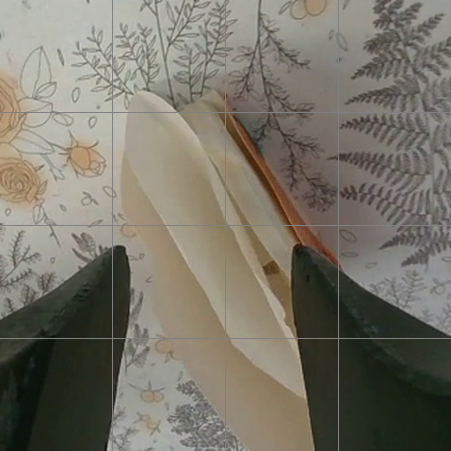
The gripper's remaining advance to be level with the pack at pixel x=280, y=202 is 55 mm.
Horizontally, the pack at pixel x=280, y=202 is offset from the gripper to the right.
